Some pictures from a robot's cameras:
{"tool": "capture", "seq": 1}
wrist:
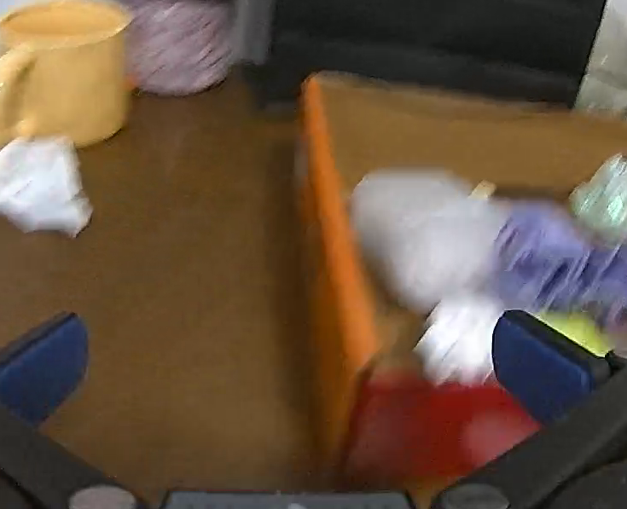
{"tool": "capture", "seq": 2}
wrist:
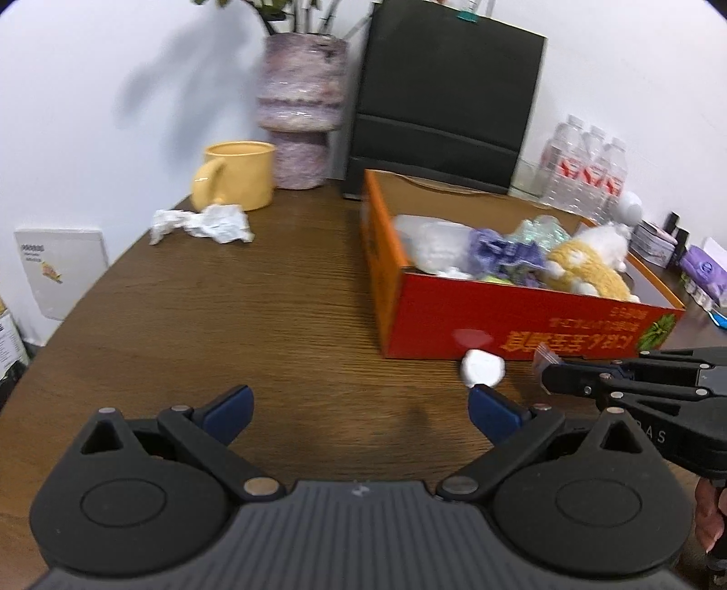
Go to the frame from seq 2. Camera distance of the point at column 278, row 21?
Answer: About 0.352 m from the camera.
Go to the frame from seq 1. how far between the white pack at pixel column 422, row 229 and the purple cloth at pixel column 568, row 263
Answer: Approximately 0.068 m.
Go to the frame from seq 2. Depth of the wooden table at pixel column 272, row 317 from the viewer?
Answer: Its depth is about 0.251 m.
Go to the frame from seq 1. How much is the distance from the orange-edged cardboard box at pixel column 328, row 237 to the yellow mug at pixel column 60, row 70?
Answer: It comes to 0.225 m.
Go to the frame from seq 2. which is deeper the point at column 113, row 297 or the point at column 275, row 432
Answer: I'd go with the point at column 113, row 297.
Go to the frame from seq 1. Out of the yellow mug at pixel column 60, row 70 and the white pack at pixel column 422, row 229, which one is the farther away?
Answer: The yellow mug is deeper.
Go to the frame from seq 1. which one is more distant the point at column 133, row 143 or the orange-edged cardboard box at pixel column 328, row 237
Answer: The point at column 133, row 143 is the farther one.
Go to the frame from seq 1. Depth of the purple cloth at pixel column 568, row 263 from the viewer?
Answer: Roughly 0.250 m from the viewpoint.
